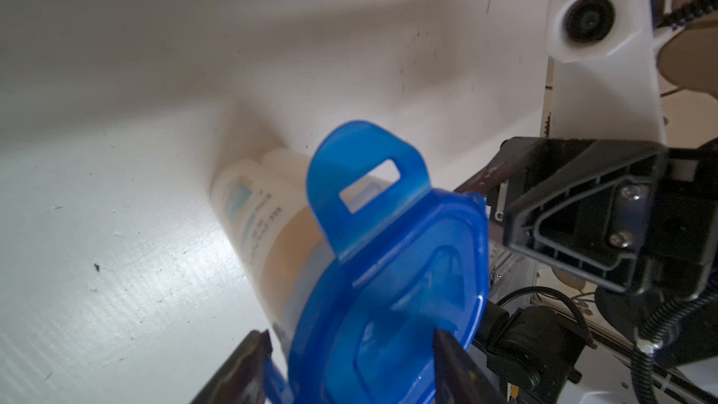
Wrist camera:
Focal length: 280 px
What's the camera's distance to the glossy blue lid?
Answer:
The range from the camera to the glossy blue lid is 0.084 m.
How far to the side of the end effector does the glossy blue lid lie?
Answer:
In the left-right direction, the glossy blue lid is displaced from the claw by 0.017 m right.
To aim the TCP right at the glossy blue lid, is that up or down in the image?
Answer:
To be aimed dead at the glossy blue lid, I should move in my camera view up.
